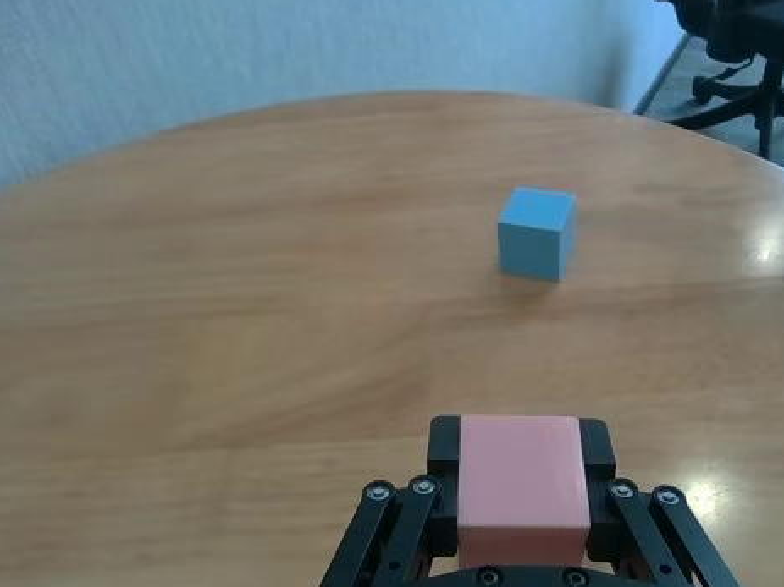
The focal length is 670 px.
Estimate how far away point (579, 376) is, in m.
0.269
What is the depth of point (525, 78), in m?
1.158
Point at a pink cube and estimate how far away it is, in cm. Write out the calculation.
Pixel: (524, 482)
Edge pixels: (459, 491), (586, 491)
Span in pixels = 586 − 459 = 127 px
Real span ≈ 2.7 cm
Distance = focal length × real span / span in pixels = 670 × 2.7 / 127 = 14.2 cm
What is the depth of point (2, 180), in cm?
42.6
